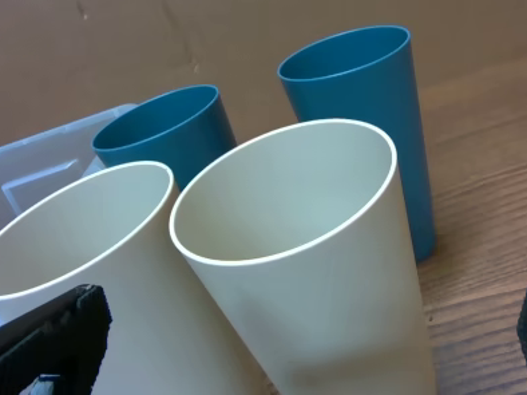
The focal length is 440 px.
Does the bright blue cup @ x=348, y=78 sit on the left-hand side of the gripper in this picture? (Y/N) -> N
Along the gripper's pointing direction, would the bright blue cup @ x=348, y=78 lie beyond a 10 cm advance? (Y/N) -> Y
